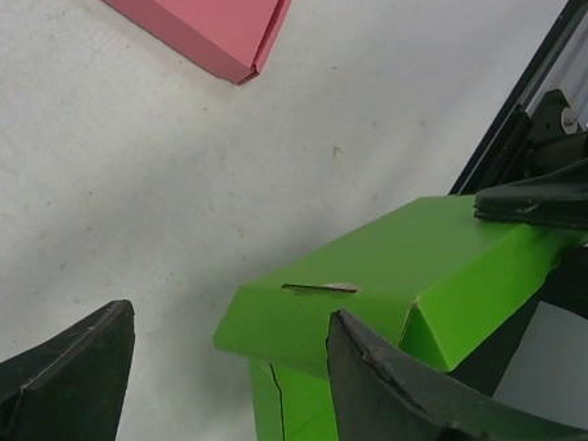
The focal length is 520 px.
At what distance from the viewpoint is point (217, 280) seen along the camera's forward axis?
32.2 cm

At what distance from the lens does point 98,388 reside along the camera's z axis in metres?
0.110

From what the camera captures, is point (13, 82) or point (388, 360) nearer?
point (388, 360)

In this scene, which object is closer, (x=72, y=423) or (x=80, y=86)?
(x=72, y=423)

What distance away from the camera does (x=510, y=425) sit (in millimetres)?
68

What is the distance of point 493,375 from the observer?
0.465 m

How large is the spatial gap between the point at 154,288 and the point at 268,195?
0.329ft

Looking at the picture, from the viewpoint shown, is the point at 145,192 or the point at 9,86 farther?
the point at 145,192

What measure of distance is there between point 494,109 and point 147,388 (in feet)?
1.306

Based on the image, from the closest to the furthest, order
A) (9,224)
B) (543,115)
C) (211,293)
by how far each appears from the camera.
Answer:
1. (9,224)
2. (211,293)
3. (543,115)

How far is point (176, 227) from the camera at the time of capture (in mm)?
310

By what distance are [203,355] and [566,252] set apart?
0.203 m

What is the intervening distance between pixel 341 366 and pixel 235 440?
22.2 centimetres

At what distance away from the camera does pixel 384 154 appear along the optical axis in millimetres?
417

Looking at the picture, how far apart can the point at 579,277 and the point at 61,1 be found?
11.19 inches

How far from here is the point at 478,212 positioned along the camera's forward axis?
213mm

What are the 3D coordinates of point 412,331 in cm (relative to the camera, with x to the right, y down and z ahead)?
(3.5, 3.3, 15.5)

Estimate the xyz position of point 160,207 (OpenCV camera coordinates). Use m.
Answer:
(-0.079, -0.008, 0.305)

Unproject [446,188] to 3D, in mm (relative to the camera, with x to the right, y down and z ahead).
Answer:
(128, -26, 455)

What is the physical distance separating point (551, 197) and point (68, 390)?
0.565 ft

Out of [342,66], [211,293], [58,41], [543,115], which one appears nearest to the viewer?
[58,41]

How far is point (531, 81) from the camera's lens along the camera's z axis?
54.8 cm

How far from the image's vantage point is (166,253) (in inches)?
11.97
